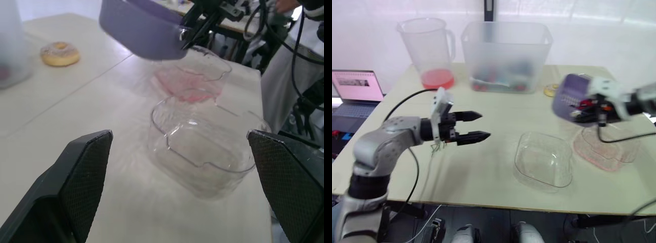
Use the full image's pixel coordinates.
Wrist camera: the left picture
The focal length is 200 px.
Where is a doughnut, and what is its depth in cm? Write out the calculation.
Pixel: (59, 54)
Opposite edges: (41, 58), (77, 50)
Apparent size = √((77 − 41)² + (58 − 50)²) = 37 px
Real size ≈ 8.5 cm
Distance from the camera = focal length × real size ÷ apparent size = 200 × 8.5 ÷ 37 = 45.9 cm
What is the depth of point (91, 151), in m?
0.075
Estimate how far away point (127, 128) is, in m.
0.342
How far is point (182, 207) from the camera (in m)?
0.252
